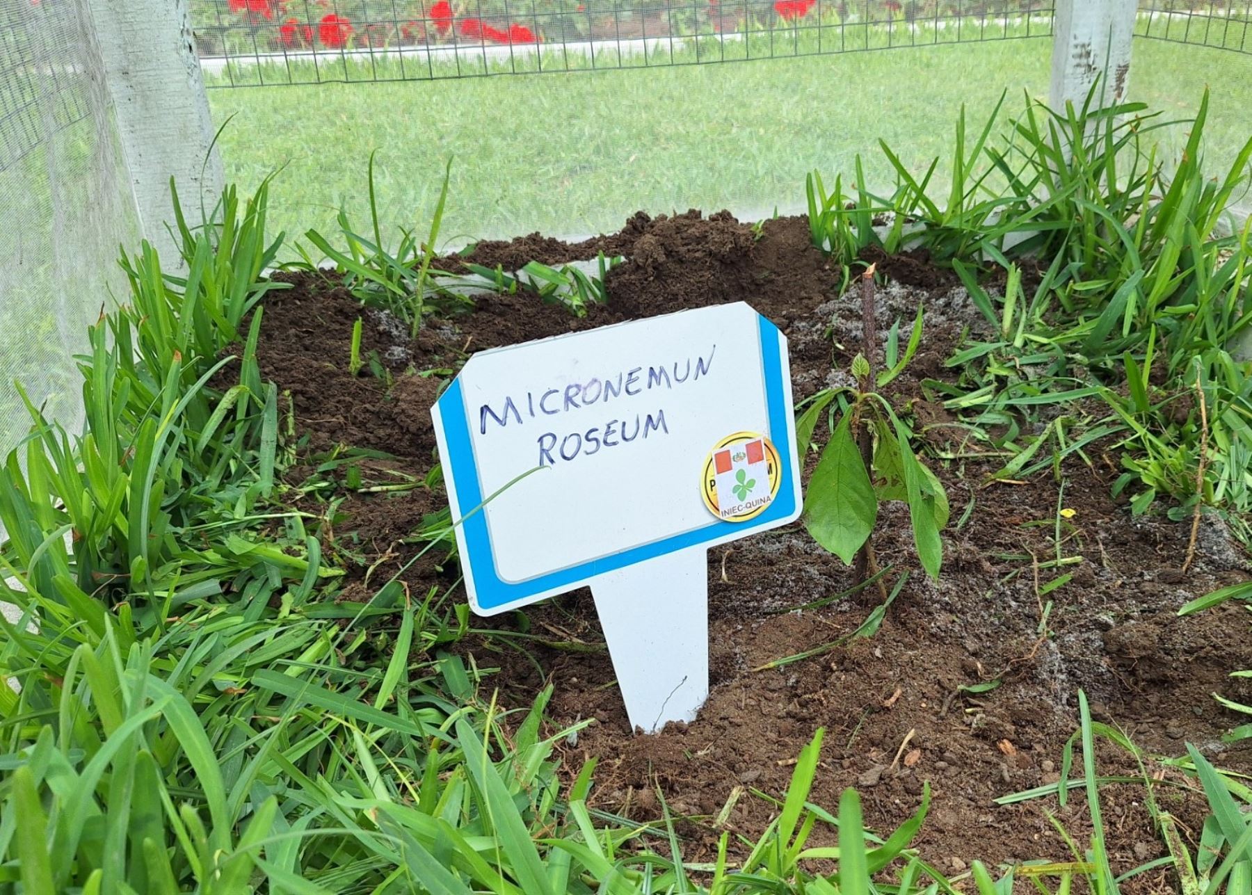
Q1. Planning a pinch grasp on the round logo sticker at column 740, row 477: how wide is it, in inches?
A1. About 1.7 in.

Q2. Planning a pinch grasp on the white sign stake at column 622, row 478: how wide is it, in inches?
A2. About 7.9 in.

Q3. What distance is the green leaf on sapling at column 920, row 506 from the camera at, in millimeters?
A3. About 695 mm.

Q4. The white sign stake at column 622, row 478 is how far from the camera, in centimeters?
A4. About 73.2 cm.

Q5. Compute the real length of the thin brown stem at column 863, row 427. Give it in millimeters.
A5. About 200 mm.

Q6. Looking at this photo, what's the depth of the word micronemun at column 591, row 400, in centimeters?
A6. About 72.4 cm.

